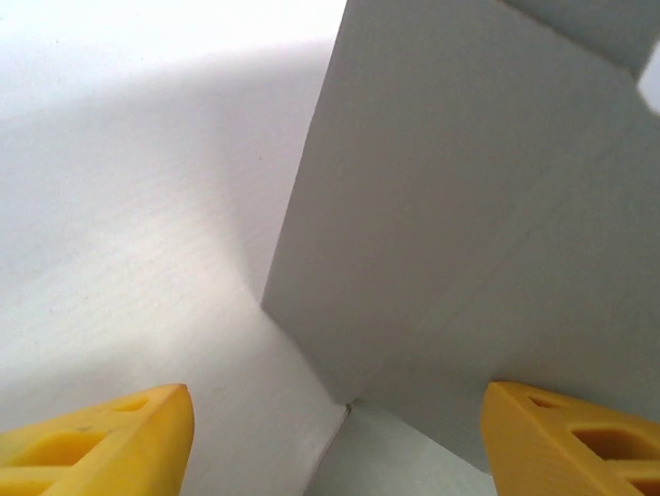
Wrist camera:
Prompt: Which is nearer to us in this shot, point x=352, y=288 or the box near x=473, y=207?
Response: the box near x=473, y=207

Prompt: Which is nearer to us in this shot, point x=106, y=22 or point x=312, y=145?
Response: point x=312, y=145

Prompt: Which is nearer to us in this shot, point x=452, y=185 or point x=127, y=316?
Response: point x=452, y=185

Prompt: Which is nearer to us in this shot, point x=657, y=396 or point x=14, y=61?
Response: point x=657, y=396

